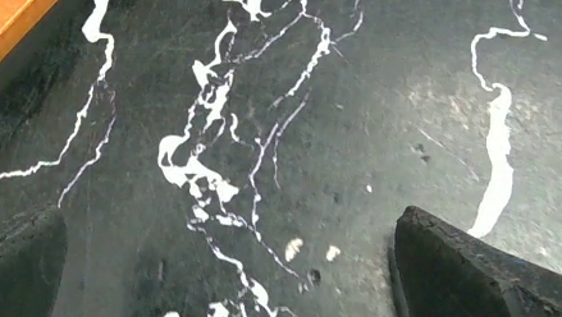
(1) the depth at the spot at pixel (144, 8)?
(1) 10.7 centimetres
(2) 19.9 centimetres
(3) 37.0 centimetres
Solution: (2) 19.9 centimetres
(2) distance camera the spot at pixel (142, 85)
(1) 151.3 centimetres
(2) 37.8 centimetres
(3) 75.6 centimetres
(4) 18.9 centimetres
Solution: (4) 18.9 centimetres
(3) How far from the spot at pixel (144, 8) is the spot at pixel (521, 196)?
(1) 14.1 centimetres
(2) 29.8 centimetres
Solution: (1) 14.1 centimetres
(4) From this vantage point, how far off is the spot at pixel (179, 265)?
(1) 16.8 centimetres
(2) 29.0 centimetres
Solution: (1) 16.8 centimetres
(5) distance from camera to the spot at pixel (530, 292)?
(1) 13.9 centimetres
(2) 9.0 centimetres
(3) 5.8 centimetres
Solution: (2) 9.0 centimetres
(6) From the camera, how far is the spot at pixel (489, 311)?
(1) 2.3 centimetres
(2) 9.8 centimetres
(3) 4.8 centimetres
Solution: (2) 9.8 centimetres
